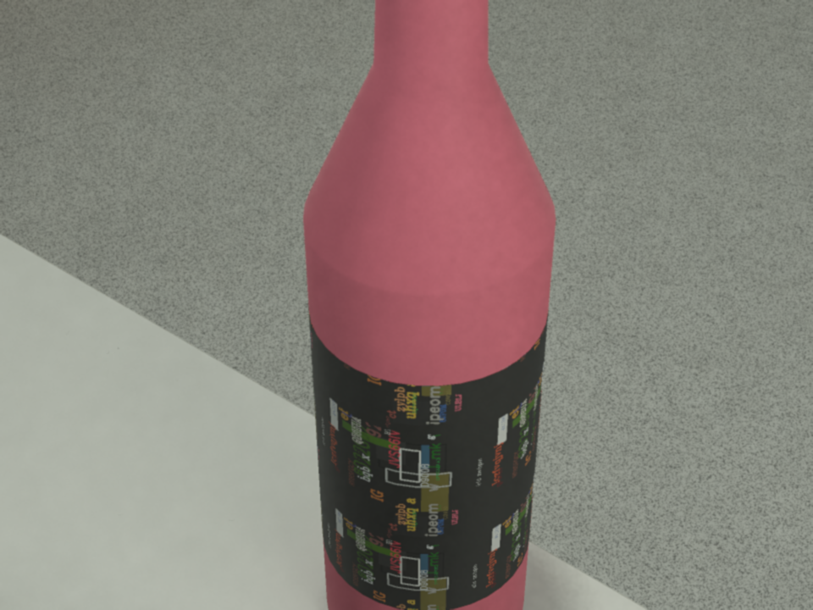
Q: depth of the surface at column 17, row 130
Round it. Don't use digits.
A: Two hundred five centimetres.
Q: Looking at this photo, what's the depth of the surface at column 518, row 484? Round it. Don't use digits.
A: Forty-eight centimetres.
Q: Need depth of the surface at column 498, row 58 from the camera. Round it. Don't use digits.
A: Two hundred nineteen centimetres.
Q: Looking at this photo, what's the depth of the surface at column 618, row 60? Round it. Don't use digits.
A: Two hundred eighteen centimetres.
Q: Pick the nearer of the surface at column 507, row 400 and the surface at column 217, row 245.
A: The surface at column 507, row 400.
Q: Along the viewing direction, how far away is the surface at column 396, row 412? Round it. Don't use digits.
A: Forty-four centimetres.
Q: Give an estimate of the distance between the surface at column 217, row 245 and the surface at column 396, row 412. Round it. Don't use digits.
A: One hundred forty-four centimetres.
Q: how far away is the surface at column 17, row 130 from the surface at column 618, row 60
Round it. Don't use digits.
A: Eighty-nine centimetres.
